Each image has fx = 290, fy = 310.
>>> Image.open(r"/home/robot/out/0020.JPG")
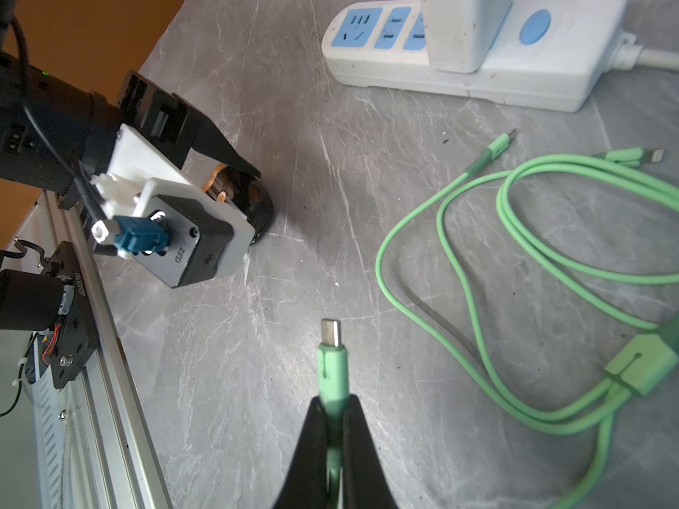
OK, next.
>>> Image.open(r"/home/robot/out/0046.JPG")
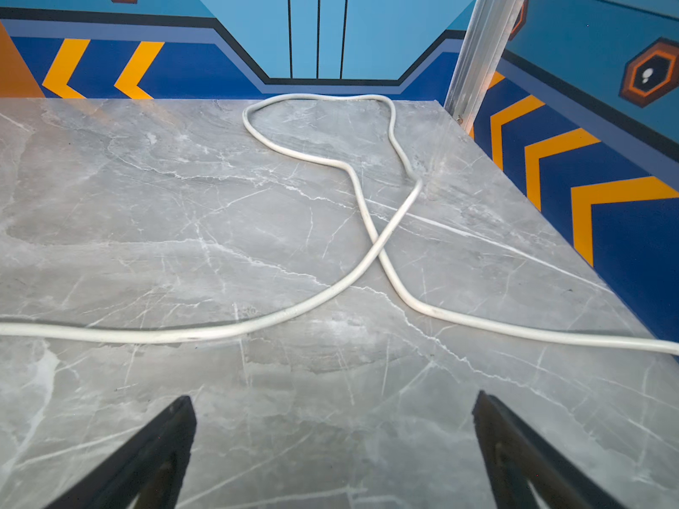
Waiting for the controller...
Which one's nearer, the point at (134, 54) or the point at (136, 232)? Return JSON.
{"estimate": "point at (136, 232)"}
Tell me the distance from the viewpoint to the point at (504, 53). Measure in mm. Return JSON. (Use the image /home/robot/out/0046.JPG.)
{"estimate_mm": 387}
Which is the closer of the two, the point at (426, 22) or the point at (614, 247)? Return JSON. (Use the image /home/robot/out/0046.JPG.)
{"estimate": "point at (614, 247)"}
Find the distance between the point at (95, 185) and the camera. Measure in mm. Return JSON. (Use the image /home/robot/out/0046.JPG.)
{"estimate_mm": 249}
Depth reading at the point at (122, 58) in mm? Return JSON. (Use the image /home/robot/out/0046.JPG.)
{"estimate_mm": 354}
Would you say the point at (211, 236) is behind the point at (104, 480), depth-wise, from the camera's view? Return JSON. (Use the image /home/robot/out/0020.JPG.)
{"estimate": false}
